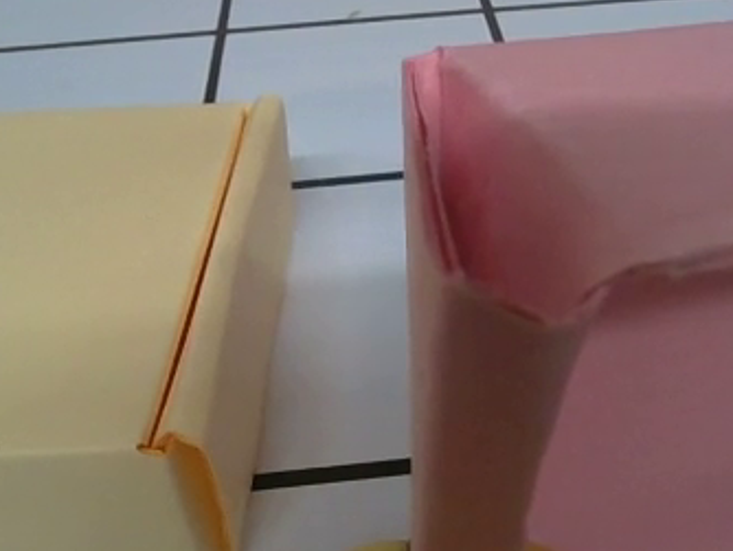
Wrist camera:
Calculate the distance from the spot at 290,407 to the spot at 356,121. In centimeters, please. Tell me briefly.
From the spot at 290,407 to the spot at 356,121 it is 11.4 centimeters.
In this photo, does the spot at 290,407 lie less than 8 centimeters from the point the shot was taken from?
no
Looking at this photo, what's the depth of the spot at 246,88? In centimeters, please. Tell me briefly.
The distance from the camera to the spot at 246,88 is 29.4 centimeters.
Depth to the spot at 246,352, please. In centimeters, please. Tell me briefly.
The distance between the lens and the spot at 246,352 is 17.1 centimeters.
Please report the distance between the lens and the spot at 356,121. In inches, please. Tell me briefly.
The depth of the spot at 356,121 is 10.8 inches.
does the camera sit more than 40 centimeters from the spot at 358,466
no
